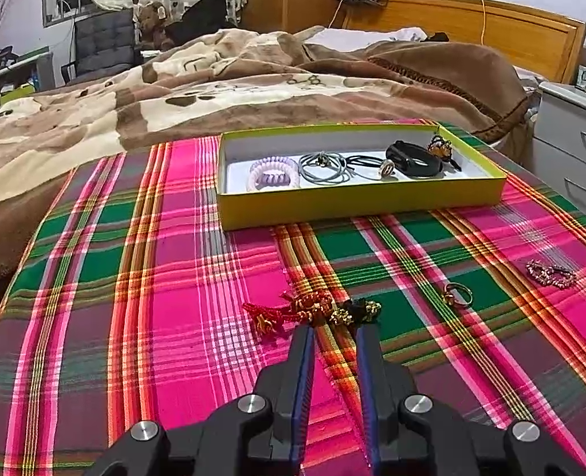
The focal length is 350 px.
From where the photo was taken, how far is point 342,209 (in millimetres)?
296

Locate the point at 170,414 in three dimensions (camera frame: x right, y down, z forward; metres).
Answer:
(-0.066, 0.091, 0.160)

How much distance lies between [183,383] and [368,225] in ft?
0.638

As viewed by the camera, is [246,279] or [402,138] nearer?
[246,279]

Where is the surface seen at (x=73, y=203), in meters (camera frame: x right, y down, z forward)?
(-0.246, -0.039, 0.336)

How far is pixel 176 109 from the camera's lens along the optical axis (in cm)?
76.9

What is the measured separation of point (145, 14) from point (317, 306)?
101.24 inches

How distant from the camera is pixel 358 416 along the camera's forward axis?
159mm

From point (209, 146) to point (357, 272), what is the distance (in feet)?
0.950

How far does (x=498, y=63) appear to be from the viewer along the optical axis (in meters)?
0.777

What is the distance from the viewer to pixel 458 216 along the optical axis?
306 millimetres

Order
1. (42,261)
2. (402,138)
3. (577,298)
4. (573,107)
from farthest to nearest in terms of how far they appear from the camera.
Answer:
(573,107)
(402,138)
(42,261)
(577,298)

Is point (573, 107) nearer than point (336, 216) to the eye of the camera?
No

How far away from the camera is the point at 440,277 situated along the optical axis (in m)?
0.240

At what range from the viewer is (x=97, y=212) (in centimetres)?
32.1

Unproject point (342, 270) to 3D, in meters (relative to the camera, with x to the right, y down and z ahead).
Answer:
(0.035, 0.023, 0.249)

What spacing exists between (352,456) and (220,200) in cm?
20.4

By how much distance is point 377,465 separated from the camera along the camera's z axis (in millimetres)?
63

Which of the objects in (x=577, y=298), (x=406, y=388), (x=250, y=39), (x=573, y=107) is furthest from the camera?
(x=250, y=39)

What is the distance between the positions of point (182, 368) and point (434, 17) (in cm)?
179.0

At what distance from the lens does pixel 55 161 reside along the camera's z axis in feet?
1.889

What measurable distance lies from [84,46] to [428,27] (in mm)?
2196

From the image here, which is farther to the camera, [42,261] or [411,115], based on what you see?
[411,115]
